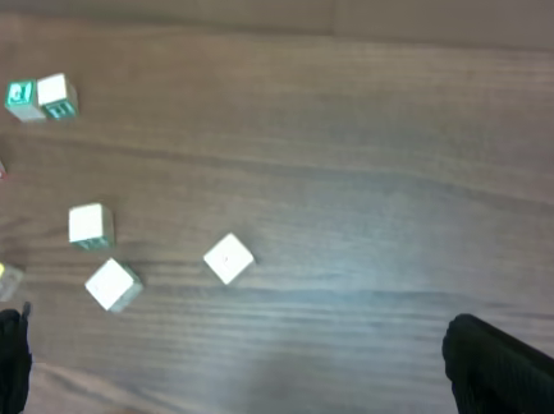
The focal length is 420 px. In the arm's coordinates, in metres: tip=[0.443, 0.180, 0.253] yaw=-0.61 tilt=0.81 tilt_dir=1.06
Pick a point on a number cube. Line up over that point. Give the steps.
Number cube: pixel (55, 90)
Where the gripper would land: (279, 344)
Offset right in the picture ≈ -0.223 m
Offset up in the picture ≈ 0.241 m
Picture right, in the arm's axes = (cos(yaw), sin(yaw)) = (cos(-0.61), sin(-0.61)) = (0.820, -0.573)
Picture up, in the arm's axes = (-sin(yaw), cos(yaw)) = (0.573, 0.820)
Move = offset right × picture right + offset up × picture up = -0.223 × (0.820, -0.573) + 0.241 × (0.573, 0.820) = (-0.045, 0.325) m
Target = tip + move = (0.443, 0.180) + (-0.045, 0.325) = (0.398, 0.505) m
Length of the move = √((-0.045)² + 0.325²) = 0.328 m
Lined up before the move (within 0.02 m)? 0.328 ≥ 0.02, so no
